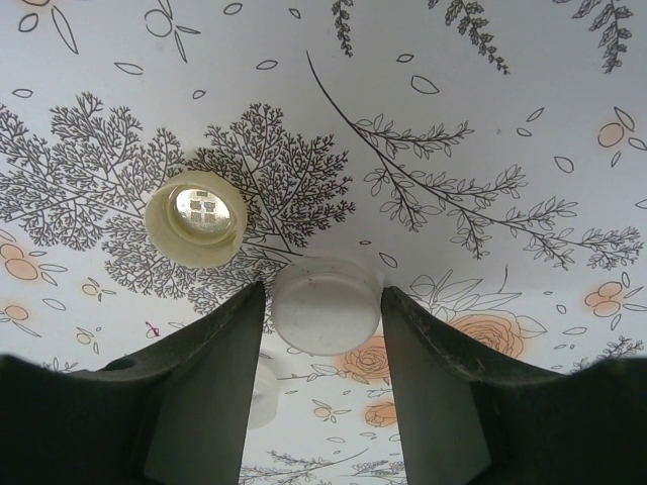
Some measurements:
From the camera's view, the space between the white cap at (326,307) and the pale yellow-green cap at (195,217) lies on which side of the pale yellow-green cap at (195,217), left or right?

right

Is the right half of the image free of the pale yellow-green cap at (195,217)?

yes

If pixel rows were numbered from the bottom of the photo upward, which of the white cap at (326,307) or the pale yellow-green cap at (195,217) would sit on a lower-numbered row?

the white cap

